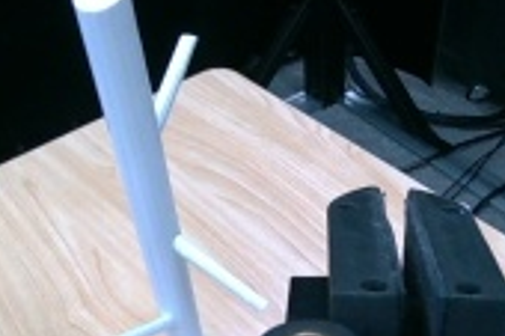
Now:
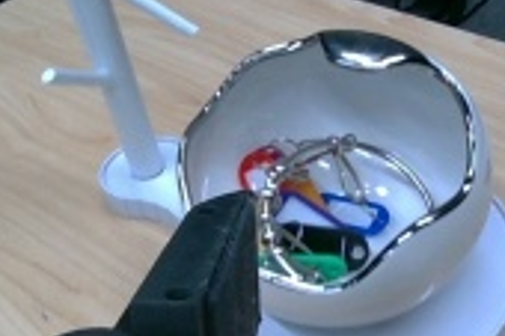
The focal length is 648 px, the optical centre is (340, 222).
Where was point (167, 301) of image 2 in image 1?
on the gripper
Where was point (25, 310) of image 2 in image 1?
out of view
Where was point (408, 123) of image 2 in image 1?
out of view
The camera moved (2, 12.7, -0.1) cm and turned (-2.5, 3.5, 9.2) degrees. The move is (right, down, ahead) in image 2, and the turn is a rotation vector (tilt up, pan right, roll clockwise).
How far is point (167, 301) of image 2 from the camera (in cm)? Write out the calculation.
In image 1: it moves with the camera, so can't triangulate
Estimated depth: about 7.3 cm
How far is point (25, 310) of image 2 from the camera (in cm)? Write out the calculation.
In image 1: out of view, so can't triangulate
Estimated depth: about 34.1 cm
